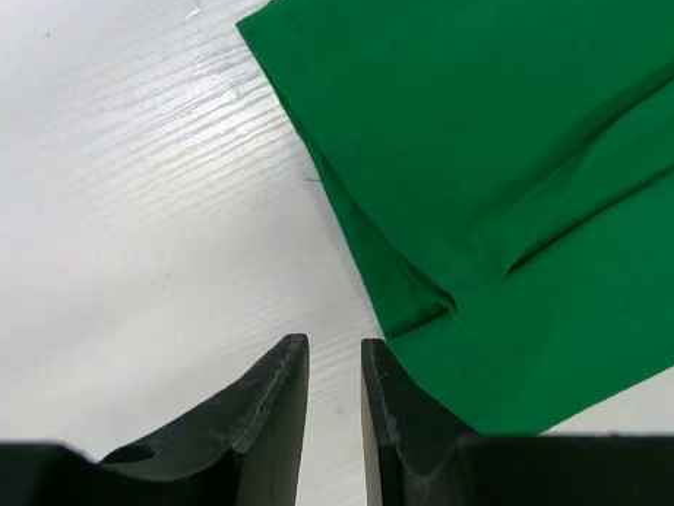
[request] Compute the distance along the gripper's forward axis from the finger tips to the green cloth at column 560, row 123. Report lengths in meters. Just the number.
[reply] 0.116
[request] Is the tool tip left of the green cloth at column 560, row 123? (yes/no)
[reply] Yes
